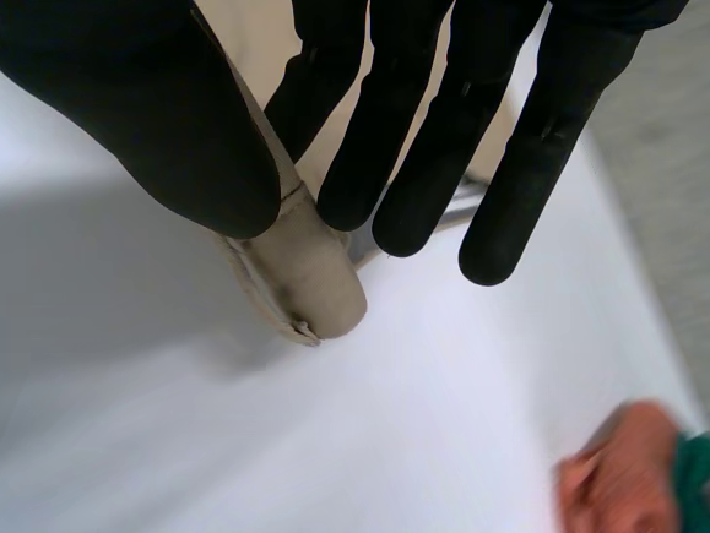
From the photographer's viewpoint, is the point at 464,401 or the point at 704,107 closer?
the point at 464,401

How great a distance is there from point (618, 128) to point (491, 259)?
0.565 metres

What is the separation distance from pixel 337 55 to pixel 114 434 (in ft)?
0.453

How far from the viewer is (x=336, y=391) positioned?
239 millimetres

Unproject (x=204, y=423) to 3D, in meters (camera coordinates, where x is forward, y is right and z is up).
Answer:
(0.182, -0.058, -0.060)

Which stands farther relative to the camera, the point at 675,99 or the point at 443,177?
the point at 675,99

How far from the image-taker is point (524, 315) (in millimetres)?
444

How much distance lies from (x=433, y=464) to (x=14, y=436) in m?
0.208

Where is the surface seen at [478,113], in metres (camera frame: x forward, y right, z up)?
(0.126, 0.032, 0.040)

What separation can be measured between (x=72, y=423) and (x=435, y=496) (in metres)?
0.193

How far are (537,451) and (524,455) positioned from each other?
22mm

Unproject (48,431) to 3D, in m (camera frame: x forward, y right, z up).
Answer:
(0.144, -0.094, -0.051)

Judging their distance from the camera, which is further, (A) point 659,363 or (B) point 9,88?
(A) point 659,363

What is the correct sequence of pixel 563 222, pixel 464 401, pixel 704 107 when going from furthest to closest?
pixel 563 222
pixel 704 107
pixel 464 401

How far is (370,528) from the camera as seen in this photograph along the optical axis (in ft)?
0.734

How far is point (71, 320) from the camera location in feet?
0.527

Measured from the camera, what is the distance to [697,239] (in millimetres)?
559

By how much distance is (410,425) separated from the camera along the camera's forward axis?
0.271 metres

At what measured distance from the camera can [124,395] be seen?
0.540 feet

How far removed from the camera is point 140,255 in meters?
0.188

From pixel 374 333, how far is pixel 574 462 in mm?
231

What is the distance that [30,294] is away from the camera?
0.154 m

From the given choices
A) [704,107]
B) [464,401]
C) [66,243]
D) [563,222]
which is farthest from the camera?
[563,222]
